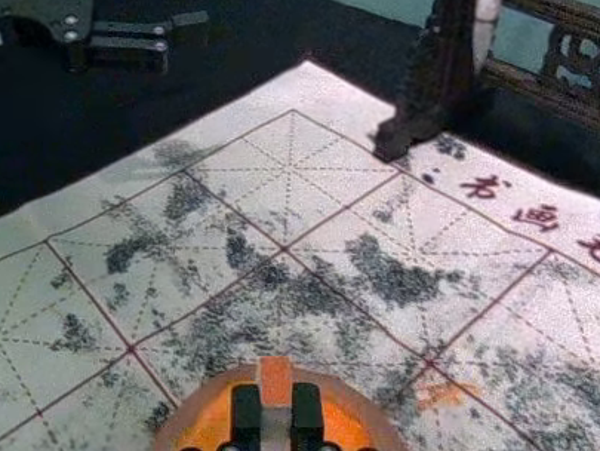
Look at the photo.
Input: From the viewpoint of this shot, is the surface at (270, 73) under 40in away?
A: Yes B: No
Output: A
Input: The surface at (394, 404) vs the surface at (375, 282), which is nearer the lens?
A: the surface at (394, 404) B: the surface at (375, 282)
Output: A
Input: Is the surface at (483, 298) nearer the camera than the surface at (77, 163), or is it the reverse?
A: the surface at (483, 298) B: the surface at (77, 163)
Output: A
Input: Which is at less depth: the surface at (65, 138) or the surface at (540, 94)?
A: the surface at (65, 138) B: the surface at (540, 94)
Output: B
